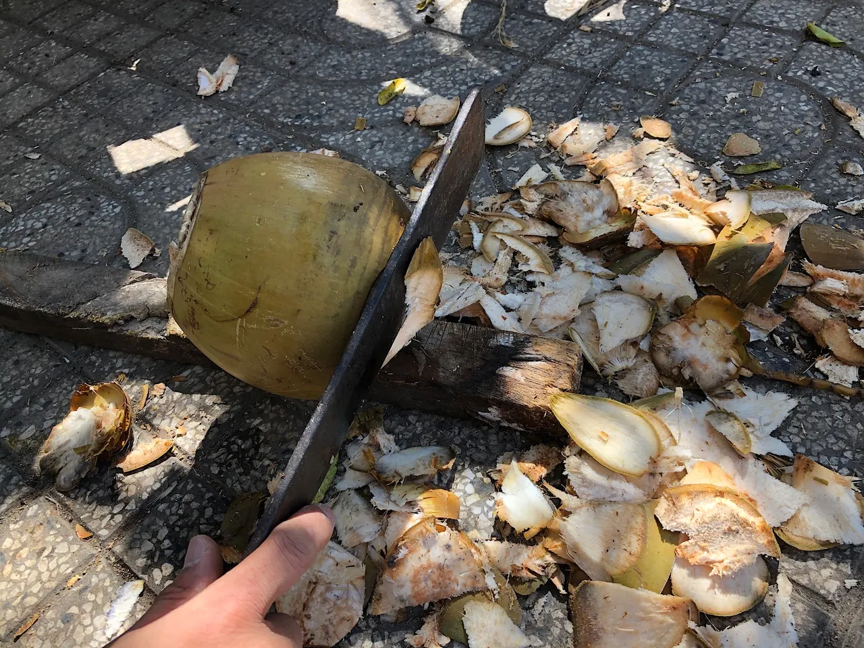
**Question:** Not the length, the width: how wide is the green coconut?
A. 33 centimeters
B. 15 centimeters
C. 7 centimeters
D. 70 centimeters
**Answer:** B. 15 centimeters

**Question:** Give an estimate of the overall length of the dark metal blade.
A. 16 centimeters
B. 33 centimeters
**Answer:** B. 33 centimeters

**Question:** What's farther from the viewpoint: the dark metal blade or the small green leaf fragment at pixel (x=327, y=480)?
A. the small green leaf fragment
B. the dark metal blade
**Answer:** A. the small green leaf fragment

